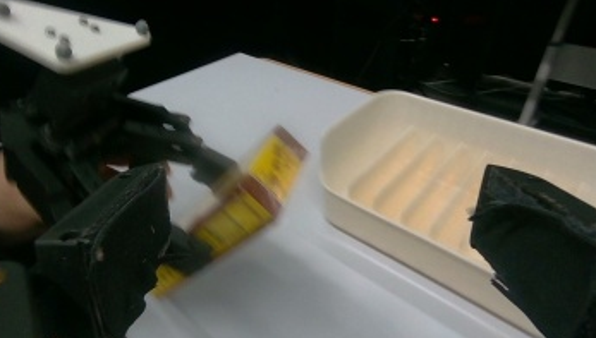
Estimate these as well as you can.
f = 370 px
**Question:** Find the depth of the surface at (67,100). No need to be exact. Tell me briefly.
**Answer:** 173 mm.

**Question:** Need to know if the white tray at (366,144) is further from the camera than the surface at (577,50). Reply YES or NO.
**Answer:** NO

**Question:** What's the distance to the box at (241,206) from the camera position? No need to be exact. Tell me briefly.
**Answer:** The box at (241,206) sits about 170 mm away.

